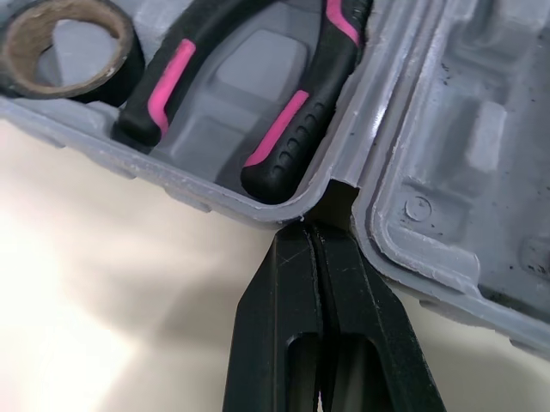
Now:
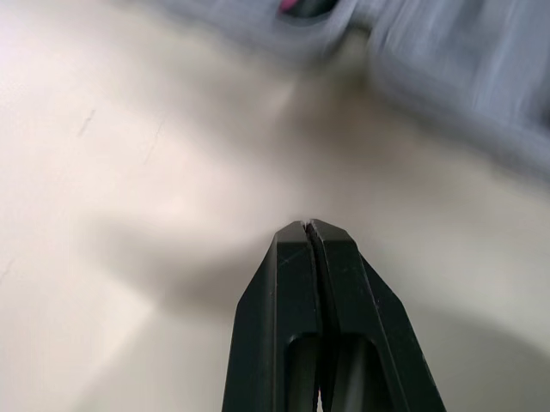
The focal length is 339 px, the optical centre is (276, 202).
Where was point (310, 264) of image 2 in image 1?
on the gripper
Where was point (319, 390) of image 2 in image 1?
on the gripper
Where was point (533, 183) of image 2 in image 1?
hidden
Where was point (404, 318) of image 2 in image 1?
on the gripper
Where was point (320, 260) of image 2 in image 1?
on the gripper
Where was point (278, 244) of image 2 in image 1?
on the gripper
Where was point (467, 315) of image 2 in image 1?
out of view
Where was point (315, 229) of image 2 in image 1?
on the gripper
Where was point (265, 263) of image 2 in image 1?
on the gripper
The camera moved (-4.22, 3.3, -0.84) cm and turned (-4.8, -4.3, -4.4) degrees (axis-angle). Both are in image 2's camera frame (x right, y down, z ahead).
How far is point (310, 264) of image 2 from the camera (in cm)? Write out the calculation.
Match in image 1: it moves with the camera, so can't triangulate
Depth by eye ≈ 6.9 cm
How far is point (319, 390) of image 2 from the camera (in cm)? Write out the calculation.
Match in image 1: it moves with the camera, so can't triangulate
Depth by eye ≈ 6.4 cm
